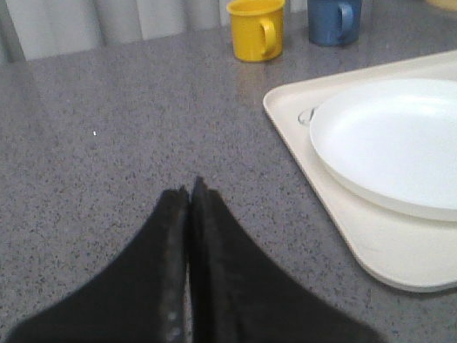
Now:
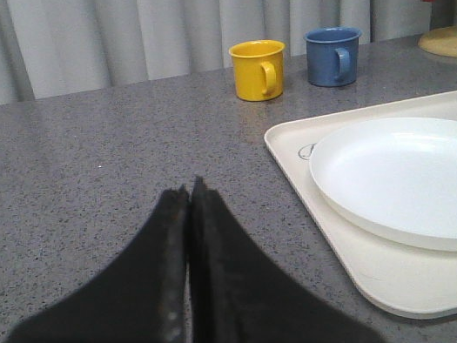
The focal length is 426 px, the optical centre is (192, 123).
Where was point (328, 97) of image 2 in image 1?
[329, 56]
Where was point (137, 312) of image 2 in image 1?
on the gripper
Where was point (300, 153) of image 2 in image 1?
[300, 118]
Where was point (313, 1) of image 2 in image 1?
out of view
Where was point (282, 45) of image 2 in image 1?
[282, 1]
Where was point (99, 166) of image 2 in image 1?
[94, 133]
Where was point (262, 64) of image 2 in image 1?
[261, 22]
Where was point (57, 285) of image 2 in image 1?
[54, 257]
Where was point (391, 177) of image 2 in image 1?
[393, 142]
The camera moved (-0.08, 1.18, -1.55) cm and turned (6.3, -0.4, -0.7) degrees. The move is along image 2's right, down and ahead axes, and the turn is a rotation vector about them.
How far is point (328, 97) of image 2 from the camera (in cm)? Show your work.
In image 1: (329, 56)
Lens distortion: small
With the camera's turn undone = (329, 56) rotated by (-6.3, 0.4, 0.7) degrees = (331, 105)
Disparity in y = 105 − 97 = 8 px, too small to triangulate
Depth ≈ 58.0 cm
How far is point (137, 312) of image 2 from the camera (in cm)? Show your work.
In image 1: it moves with the camera, so can't triangulate
Depth ≈ 6.3 cm
